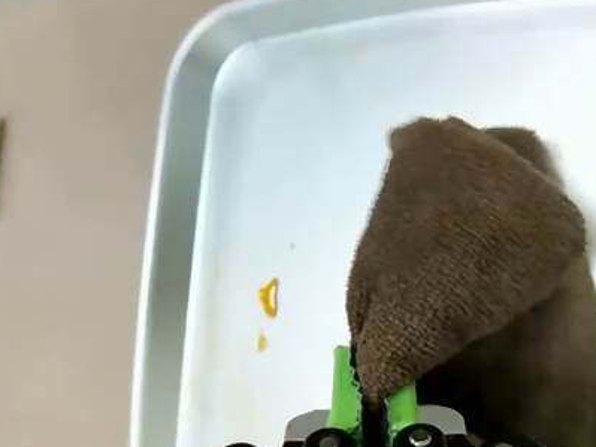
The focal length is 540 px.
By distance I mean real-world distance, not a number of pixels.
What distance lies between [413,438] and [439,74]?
192 millimetres

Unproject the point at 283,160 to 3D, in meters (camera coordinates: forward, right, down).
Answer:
(0.291, -0.008, -0.034)

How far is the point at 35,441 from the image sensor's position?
1.352 feet

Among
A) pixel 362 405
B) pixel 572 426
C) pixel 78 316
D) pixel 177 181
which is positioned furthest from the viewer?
pixel 78 316

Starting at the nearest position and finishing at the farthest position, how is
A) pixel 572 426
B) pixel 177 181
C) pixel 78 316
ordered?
pixel 572 426, pixel 177 181, pixel 78 316

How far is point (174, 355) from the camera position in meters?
0.312

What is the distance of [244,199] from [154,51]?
14.4 cm

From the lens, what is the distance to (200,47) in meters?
0.311

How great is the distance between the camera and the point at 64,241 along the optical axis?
1.320ft

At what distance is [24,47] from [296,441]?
52.5 cm

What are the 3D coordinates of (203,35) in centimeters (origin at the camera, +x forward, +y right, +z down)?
(30.6, -5.5, -11.1)

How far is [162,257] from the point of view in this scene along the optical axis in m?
0.308

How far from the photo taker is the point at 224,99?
0.321 m

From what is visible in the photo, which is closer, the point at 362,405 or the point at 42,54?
the point at 362,405

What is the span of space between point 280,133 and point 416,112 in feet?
0.259

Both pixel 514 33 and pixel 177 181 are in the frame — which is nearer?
pixel 514 33

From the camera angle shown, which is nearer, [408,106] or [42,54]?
[408,106]

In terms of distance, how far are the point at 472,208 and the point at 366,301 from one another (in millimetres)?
33

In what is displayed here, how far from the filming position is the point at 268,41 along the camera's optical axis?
1.004 feet

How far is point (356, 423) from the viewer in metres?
0.107

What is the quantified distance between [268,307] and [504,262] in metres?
0.183

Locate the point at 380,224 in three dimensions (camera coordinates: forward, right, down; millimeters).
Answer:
(134, 20, 0)

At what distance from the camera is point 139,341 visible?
0.995ft
